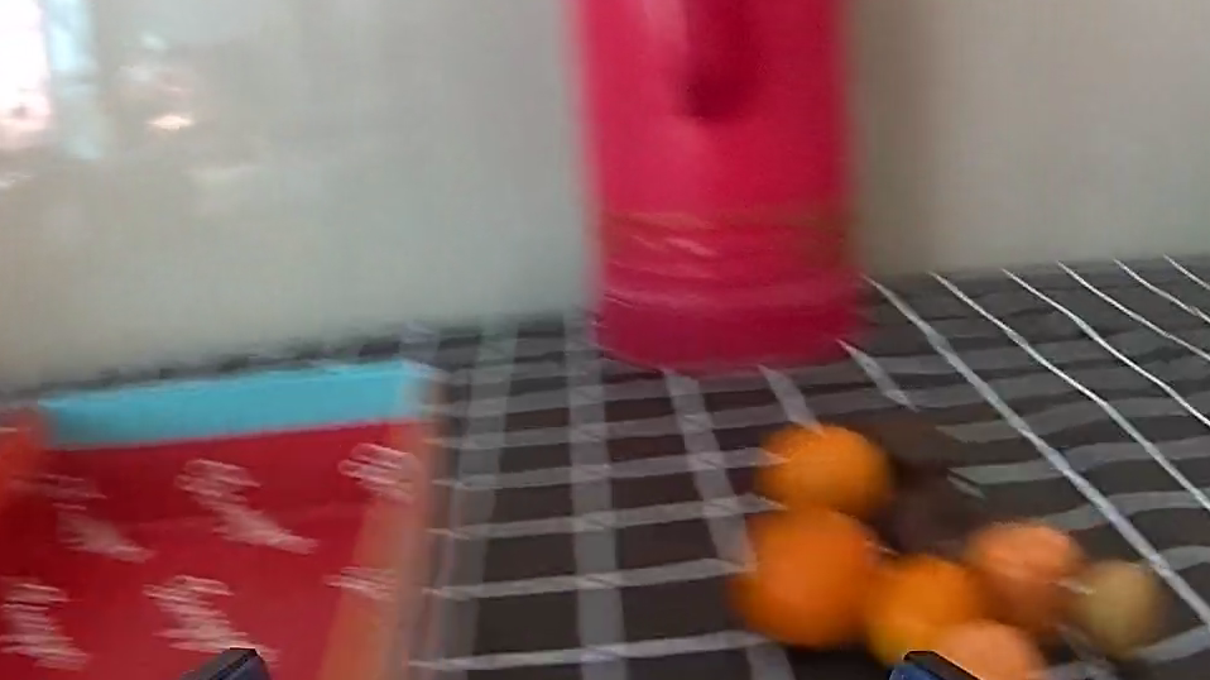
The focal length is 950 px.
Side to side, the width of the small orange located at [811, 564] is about 34 mm.
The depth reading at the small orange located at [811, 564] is 245 mm.
